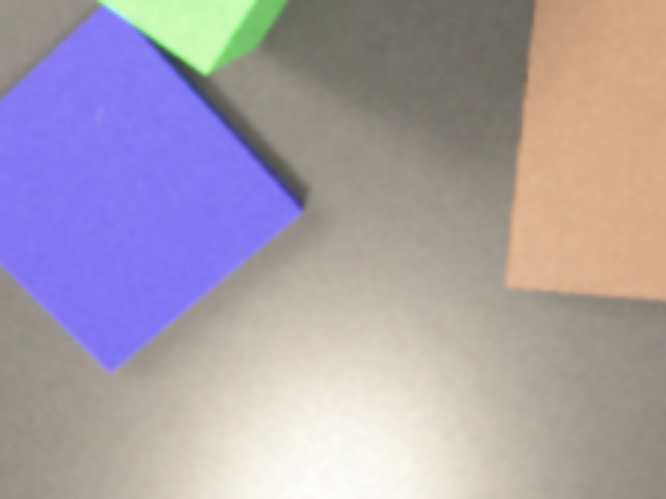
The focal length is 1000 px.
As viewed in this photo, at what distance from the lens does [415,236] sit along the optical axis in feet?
0.583

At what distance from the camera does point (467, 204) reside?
17.5 centimetres

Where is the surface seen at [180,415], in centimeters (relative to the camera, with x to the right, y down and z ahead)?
(-2.8, 3.1, 19.4)

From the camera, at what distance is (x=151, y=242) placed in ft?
0.590

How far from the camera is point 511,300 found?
17.9 cm

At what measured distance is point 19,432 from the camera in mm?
200

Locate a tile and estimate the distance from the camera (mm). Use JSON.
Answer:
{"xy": [112, 189], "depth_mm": 178}

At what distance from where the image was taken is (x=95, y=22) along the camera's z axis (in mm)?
169

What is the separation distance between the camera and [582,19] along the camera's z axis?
0.515 ft

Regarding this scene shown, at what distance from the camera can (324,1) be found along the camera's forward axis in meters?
0.168

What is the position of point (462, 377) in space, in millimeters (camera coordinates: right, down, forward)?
(24, 23, 185)
